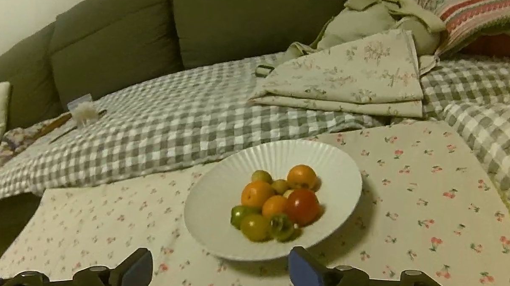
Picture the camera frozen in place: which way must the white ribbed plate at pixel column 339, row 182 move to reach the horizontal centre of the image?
left

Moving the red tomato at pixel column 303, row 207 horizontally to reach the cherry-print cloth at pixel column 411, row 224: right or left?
right

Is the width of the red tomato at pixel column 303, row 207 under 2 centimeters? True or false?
false

